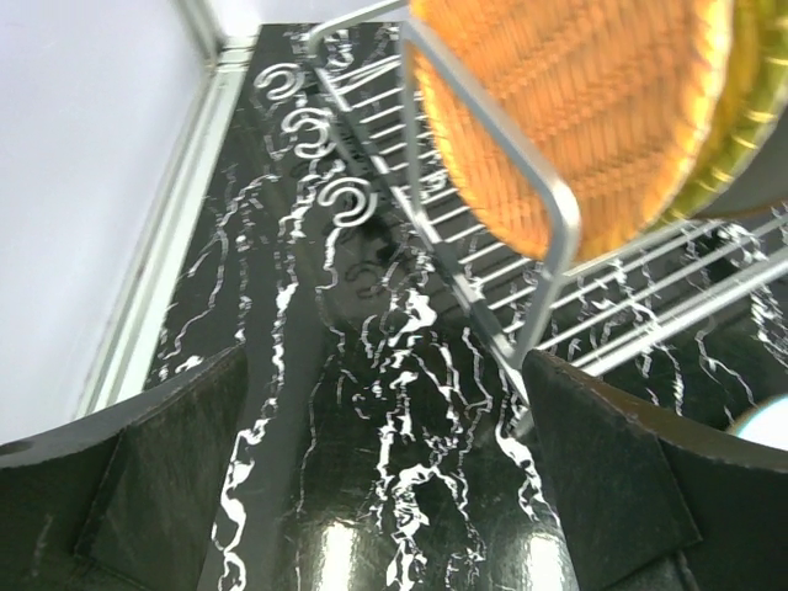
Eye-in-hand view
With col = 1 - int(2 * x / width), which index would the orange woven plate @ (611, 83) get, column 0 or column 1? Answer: column 0
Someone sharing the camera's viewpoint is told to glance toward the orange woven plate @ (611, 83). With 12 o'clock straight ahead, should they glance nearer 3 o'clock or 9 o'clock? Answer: 3 o'clock
